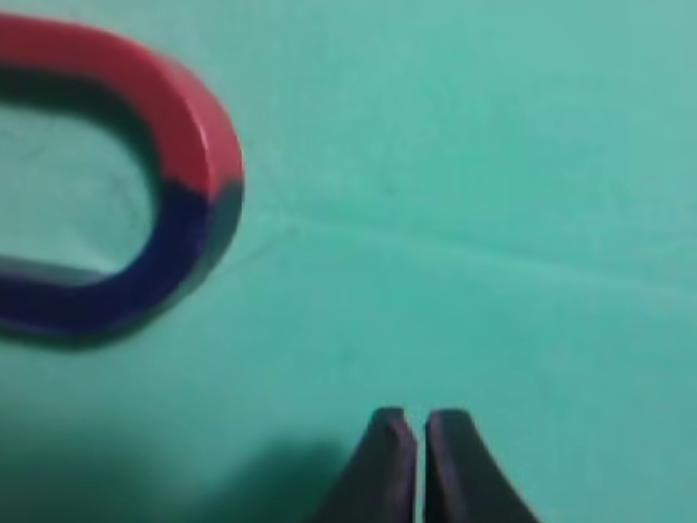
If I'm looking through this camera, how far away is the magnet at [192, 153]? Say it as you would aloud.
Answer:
seventeen centimetres
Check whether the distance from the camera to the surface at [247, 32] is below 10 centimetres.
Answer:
no
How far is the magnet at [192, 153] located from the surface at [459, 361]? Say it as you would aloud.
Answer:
eight centimetres
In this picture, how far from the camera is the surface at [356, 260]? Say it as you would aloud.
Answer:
nineteen centimetres
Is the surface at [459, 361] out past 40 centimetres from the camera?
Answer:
no
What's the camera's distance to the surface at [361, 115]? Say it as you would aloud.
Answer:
eighteen centimetres
